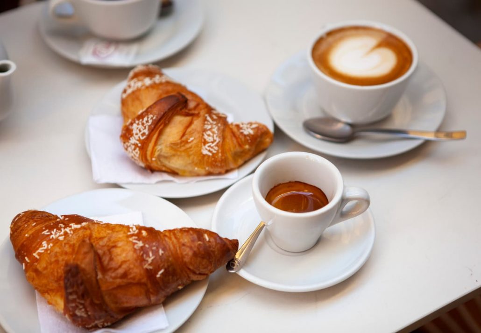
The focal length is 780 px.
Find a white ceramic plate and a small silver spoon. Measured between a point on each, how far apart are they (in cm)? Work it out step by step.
White ceramic plate: pixel (217, 98), depth ≈ 65.2 cm
Small silver spoon: pixel (349, 131), depth ≈ 62.1 cm
Offset across the image ≈ 11.0 cm
Depth offset = 65.2 - 62.1 = 3.1 cm
Total distance = √(offset across the image² + depth offset²) = √(11.0² + 3.1²) = 11.4 cm
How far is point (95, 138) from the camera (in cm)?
60.6
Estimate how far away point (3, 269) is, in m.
0.515
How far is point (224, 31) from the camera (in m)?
0.741
